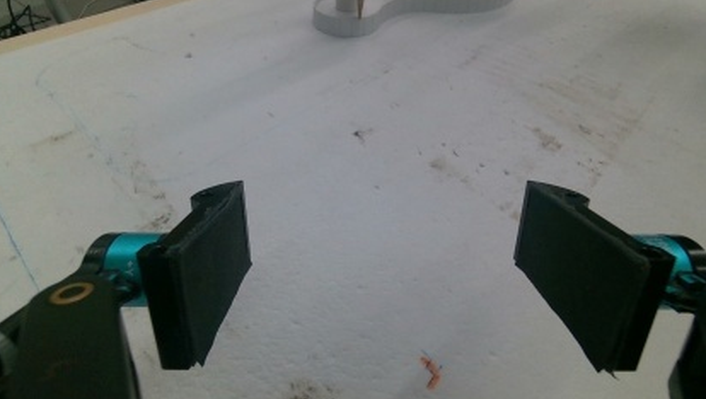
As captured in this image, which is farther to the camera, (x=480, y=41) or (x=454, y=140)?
(x=480, y=41)

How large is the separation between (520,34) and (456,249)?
25.3 centimetres

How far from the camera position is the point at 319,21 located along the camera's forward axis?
1.014 ft

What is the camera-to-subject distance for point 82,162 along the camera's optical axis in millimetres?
199

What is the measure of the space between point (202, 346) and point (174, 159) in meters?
0.154

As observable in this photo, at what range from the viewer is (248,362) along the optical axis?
136 mm

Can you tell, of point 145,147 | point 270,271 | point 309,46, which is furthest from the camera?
point 309,46

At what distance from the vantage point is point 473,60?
29.3 cm

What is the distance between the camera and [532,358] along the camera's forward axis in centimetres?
14.2

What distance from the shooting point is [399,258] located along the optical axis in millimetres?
168

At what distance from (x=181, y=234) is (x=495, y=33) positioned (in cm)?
34.0

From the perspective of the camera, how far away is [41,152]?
203mm

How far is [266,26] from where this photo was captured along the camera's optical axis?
316 mm

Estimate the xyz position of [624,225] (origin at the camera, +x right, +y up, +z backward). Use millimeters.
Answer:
(138, -13, -187)

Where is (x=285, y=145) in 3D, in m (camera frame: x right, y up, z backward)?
(-0.039, 0.031, -0.216)

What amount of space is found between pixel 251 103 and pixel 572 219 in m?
0.207

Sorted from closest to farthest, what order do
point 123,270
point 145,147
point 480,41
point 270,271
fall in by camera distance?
point 123,270 → point 270,271 → point 145,147 → point 480,41

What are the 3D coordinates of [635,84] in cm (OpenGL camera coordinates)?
(21.4, 8.7, -28.0)

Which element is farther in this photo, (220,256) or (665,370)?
(665,370)

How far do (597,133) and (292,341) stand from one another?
0.226 metres

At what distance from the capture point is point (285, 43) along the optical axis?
296mm

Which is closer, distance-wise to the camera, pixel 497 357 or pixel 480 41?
pixel 497 357

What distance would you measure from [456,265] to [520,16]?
1.011 ft
